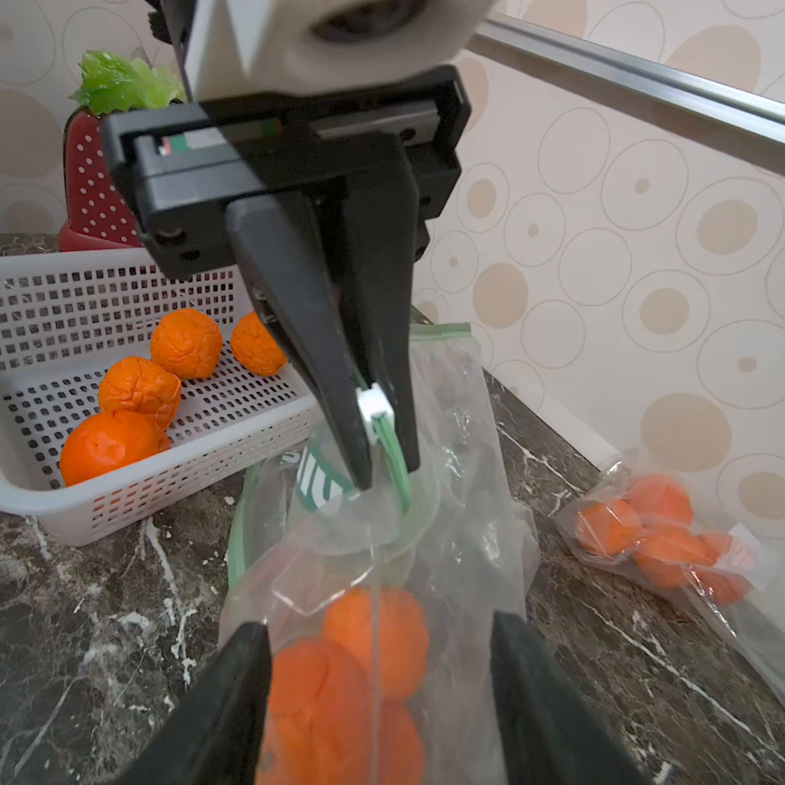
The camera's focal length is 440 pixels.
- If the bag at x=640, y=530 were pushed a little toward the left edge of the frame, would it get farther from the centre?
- no
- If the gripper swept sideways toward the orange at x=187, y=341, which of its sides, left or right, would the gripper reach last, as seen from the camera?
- left
